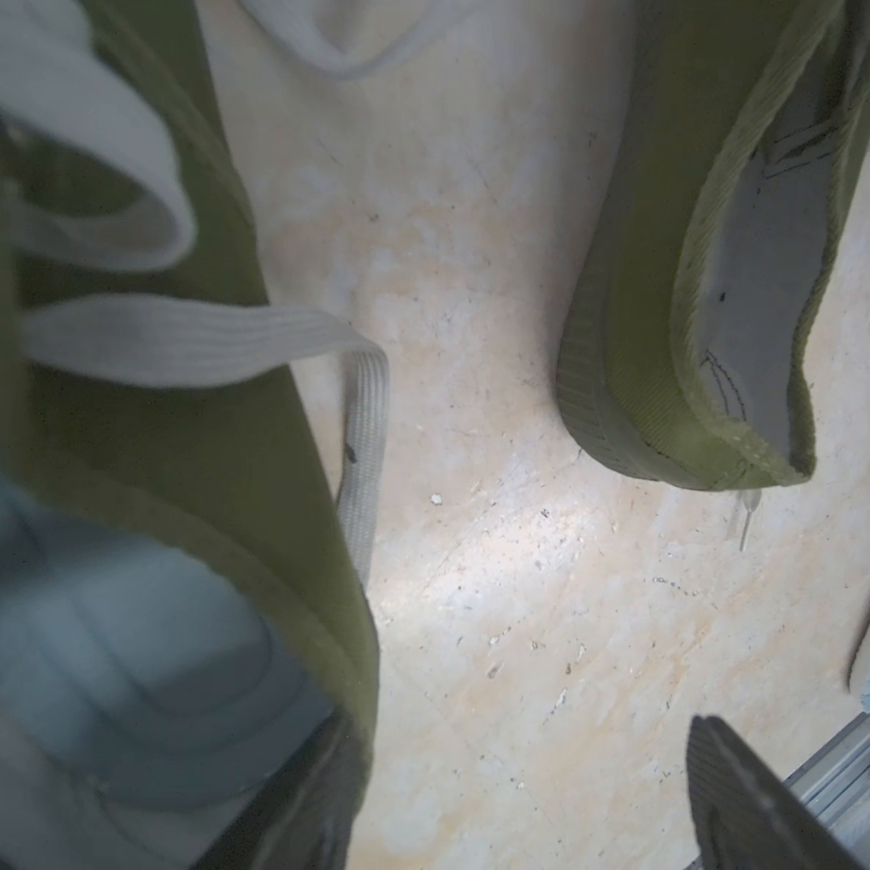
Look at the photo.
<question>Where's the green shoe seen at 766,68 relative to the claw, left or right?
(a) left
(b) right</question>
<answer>b</answer>
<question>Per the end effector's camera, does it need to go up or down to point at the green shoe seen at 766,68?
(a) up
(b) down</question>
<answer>a</answer>
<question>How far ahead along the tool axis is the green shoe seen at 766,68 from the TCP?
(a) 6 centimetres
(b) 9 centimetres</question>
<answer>a</answer>
